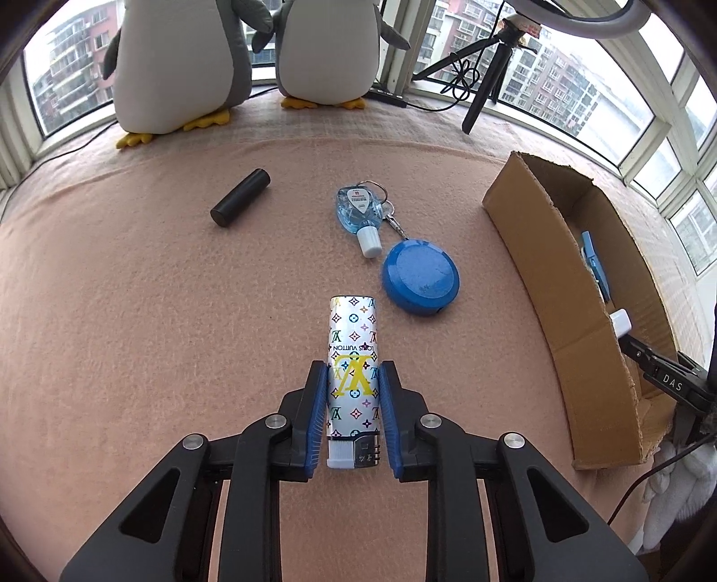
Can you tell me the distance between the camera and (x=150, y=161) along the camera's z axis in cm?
19.3

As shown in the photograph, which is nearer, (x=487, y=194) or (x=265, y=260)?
(x=265, y=260)

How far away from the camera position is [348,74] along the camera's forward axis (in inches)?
9.15

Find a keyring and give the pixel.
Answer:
[359,213]

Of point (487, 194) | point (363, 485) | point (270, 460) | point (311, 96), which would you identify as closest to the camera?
point (270, 460)

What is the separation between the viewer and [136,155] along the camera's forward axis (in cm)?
19.9

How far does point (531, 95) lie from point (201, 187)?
0.617 metres

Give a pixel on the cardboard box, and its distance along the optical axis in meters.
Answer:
(538, 251), 0.166 meters

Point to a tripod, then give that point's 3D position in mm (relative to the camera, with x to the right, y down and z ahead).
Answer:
(489, 85), at (183, -285, 254)

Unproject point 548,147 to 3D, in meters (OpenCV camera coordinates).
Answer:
(0.387, -0.297, 0.382)

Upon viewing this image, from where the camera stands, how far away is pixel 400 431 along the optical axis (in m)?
0.073

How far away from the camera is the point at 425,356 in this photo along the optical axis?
0.496 feet

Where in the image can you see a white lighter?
[353, 358]

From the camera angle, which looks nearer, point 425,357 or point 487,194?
point 425,357

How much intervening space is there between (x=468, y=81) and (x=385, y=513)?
483 mm

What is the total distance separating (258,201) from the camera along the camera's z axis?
18.5cm

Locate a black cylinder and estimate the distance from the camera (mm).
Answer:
[241, 198], 168 mm

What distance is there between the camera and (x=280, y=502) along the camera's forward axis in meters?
0.104

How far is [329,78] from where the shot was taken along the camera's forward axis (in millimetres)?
233

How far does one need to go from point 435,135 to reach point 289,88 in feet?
0.598

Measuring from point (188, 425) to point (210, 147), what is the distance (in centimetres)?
23.7

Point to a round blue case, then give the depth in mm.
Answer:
(420,283), 157 mm

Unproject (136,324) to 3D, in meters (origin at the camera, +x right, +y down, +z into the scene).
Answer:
(-0.131, 0.016, 0.129)
